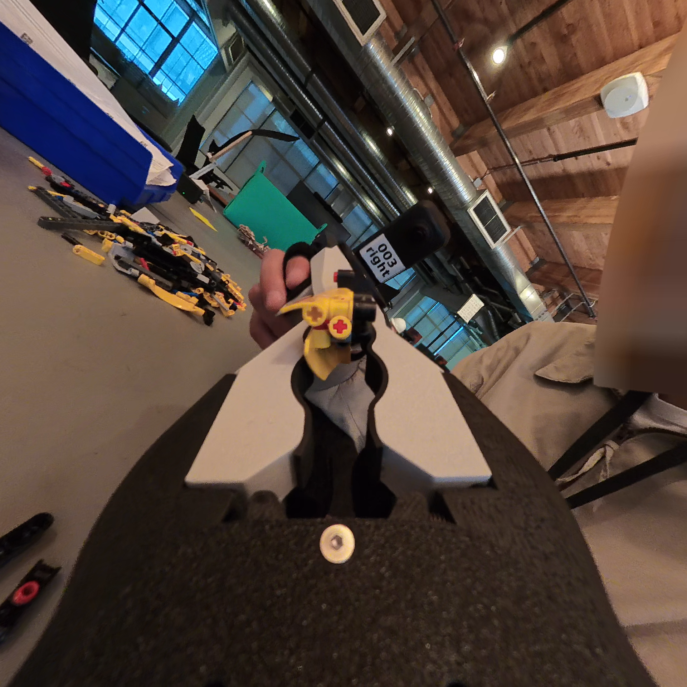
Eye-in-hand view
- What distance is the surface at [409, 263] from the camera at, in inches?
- 10.6 in
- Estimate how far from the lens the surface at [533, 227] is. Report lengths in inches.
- 158.8 in
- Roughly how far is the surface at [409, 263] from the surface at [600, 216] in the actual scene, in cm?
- 398.6 cm
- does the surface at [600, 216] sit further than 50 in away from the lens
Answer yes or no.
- yes
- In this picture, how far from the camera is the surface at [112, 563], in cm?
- 5.0 cm
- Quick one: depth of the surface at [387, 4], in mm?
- 3156 mm
